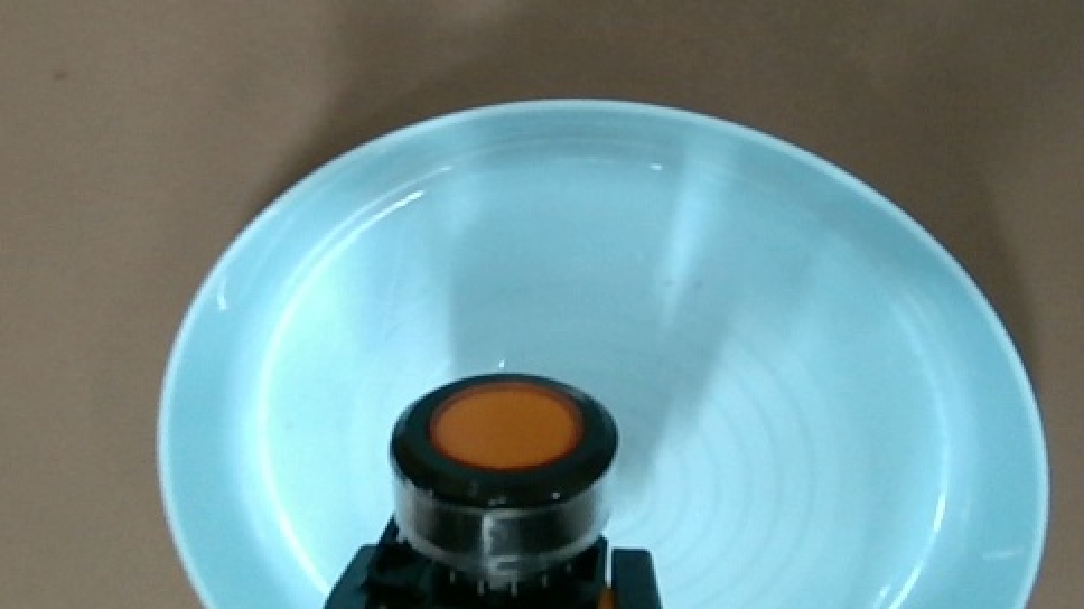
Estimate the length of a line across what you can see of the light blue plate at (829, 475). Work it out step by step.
Physical size ≈ 17.3 cm
Edge pixels: (175, 343), (1043, 439)
Apparent size = √((1043 - 175)² + (439 - 343)²) = 873 px
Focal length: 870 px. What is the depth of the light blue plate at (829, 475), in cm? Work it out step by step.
Distance = focal length × physical size / apparent size = 870 × 17.3 / 873 = 17.2 cm
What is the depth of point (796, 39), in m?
0.16
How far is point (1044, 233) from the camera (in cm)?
16.8
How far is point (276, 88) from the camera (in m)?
0.17
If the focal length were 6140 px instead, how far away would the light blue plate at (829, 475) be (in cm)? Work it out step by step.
Distance = focal length × physical size / apparent size = 6140 × 17.3 / 873 = 121.7 cm
